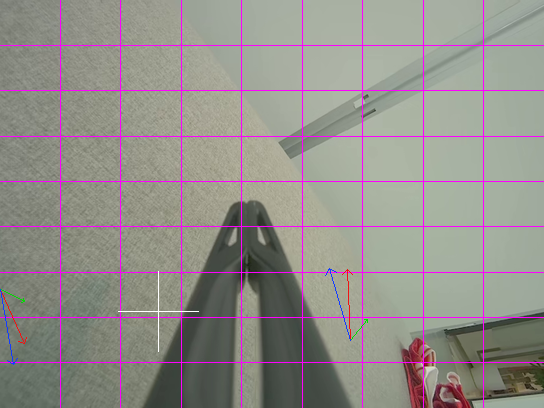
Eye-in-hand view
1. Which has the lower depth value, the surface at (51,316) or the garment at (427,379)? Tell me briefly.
Should be the surface at (51,316).
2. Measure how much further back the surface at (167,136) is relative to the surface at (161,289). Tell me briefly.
Around 0.047 metres deeper.
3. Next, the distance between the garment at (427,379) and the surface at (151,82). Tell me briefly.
~0.560 metres
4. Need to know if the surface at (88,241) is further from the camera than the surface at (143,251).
No
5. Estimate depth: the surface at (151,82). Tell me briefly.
0.208 metres.
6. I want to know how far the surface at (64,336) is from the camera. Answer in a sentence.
The surface at (64,336) sits about 0.108 metres away.
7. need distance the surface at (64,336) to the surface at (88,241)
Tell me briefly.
Roughly 0.043 metres.
